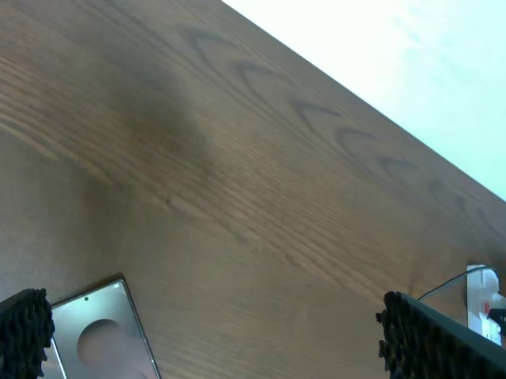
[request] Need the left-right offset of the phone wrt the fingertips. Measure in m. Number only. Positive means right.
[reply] -0.122
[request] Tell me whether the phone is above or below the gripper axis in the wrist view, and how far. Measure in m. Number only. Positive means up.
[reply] -0.213
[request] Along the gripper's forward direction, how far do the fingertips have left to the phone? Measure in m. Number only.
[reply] 0.164
